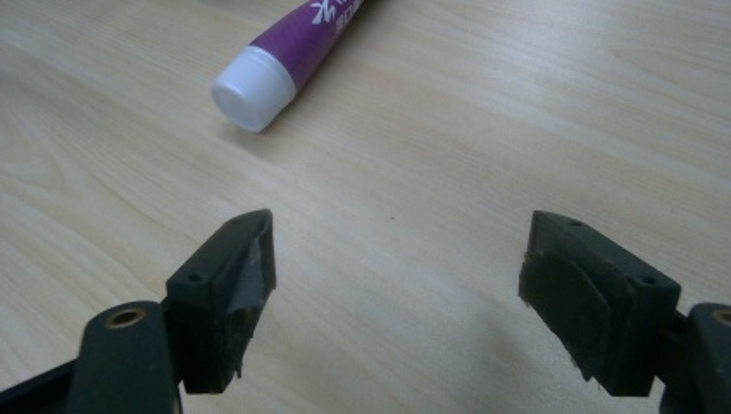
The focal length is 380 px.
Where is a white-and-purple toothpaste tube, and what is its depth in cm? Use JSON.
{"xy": [262, 80], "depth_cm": 15.3}
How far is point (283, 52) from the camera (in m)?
0.157
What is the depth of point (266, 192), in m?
0.155
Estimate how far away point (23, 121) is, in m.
0.191
